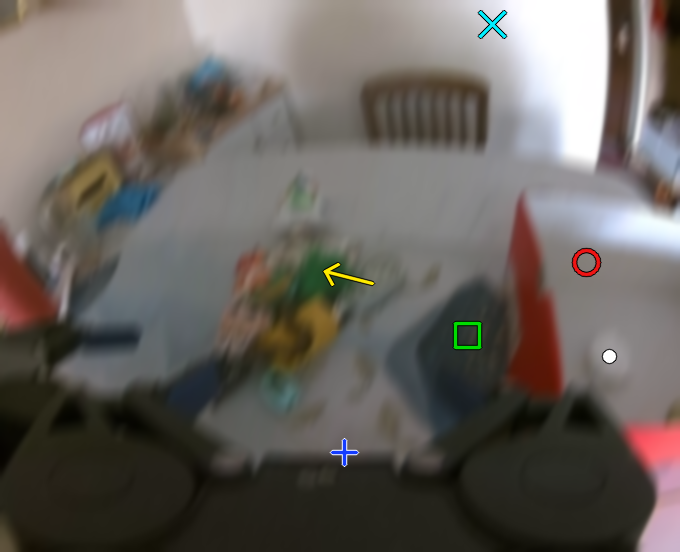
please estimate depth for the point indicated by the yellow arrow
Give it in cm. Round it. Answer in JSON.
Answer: {"result_cm": 35}
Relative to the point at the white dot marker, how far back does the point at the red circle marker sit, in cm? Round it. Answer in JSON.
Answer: {"result_cm": 6}
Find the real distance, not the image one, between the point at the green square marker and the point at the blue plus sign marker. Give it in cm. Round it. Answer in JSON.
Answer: {"result_cm": 16}
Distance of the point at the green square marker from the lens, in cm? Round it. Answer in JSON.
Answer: {"result_cm": 30}
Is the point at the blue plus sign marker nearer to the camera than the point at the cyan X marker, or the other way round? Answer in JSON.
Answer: {"result": "point at the blue plus sign marker"}
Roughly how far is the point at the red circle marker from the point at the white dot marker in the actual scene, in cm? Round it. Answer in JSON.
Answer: {"result_cm": 10}
